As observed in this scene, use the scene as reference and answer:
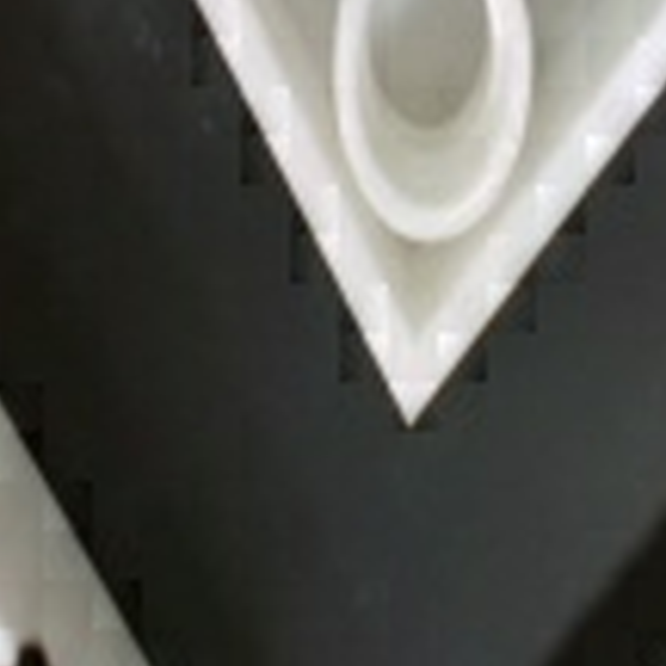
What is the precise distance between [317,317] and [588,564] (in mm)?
66

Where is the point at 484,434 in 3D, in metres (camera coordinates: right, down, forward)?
(0.032, 0.012, 0.203)

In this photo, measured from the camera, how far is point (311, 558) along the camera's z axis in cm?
20.9

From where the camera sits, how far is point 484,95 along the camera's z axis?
0.589ft

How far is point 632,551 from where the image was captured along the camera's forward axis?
207 mm

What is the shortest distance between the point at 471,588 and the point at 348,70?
0.08 meters

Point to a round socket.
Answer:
[428, 52]

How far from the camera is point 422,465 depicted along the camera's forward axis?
0.20 metres

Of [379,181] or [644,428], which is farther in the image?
[644,428]

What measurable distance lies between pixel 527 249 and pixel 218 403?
0.07 metres

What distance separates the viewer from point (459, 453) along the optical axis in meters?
0.20

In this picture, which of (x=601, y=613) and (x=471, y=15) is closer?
(x=471, y=15)

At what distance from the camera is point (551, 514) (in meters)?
0.21

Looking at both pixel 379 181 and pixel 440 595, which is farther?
pixel 440 595

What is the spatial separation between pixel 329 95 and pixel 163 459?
0.06 m

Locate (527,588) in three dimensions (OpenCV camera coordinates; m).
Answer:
(0.042, 0.031, 0.210)

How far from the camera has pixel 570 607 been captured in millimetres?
210

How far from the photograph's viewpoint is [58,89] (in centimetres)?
19.0
